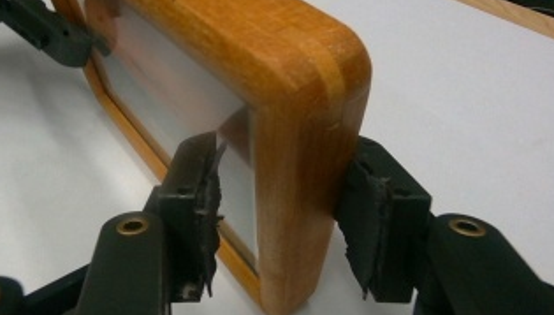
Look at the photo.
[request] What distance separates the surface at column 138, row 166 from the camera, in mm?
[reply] 202
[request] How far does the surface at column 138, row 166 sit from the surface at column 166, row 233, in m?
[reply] 0.145
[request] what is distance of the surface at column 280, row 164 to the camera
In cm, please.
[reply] 7.5
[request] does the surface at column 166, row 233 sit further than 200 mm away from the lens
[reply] no
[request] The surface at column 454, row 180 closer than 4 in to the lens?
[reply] no
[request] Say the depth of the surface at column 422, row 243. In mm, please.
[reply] 75
